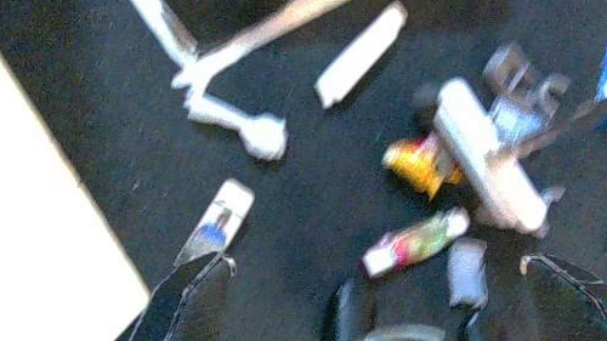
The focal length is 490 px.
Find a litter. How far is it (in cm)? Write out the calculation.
Pixel: (364, 50)
Endpoints: (349, 44), (373, 65)
Size in the image = sqrt((373 - 349)^2 + (65 - 44)^2) = 32 px
True size: about 4.3 cm
Distance = focal length * true size / size in the image = 490 * 4.3 / 32 = 65.8 cm
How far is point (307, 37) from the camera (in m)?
0.690
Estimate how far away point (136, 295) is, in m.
0.641
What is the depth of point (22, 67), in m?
0.640
